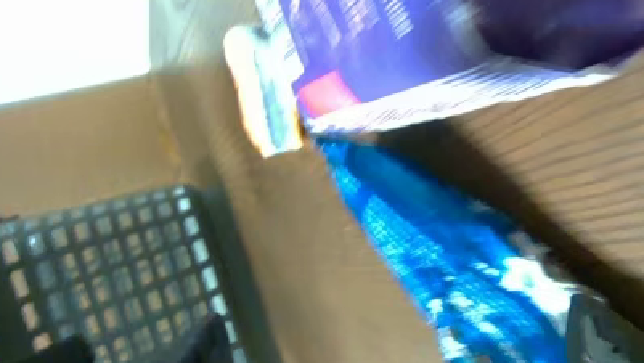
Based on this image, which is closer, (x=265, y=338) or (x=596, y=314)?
(x=596, y=314)

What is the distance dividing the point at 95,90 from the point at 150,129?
4.83 inches

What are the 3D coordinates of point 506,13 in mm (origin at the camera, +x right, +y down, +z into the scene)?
(34, -31, 92)

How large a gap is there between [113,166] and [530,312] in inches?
40.10

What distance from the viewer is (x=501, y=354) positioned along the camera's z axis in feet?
0.51

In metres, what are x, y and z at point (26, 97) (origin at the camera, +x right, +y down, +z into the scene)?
(-0.539, -0.157, 1.016)

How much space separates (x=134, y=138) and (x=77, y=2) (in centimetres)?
35.9

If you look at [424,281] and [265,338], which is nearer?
[424,281]

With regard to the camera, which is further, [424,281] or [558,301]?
[424,281]

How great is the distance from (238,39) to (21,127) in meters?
0.84

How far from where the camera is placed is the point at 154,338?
642 millimetres

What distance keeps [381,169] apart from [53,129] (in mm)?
978

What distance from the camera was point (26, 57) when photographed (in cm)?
87.3

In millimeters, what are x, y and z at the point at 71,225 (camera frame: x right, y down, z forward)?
(-281, 49, 629)

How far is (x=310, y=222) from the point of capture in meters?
0.40

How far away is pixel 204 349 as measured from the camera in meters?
0.09

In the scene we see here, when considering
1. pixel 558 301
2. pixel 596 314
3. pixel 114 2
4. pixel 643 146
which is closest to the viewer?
pixel 596 314

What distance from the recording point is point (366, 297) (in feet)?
1.11

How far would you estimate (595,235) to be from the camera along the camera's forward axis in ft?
0.47

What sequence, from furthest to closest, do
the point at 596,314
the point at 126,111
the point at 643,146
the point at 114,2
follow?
the point at 126,111
the point at 114,2
the point at 643,146
the point at 596,314

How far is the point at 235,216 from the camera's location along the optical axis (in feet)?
2.23

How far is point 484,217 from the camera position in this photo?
0.17m

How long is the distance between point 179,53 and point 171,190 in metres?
0.18
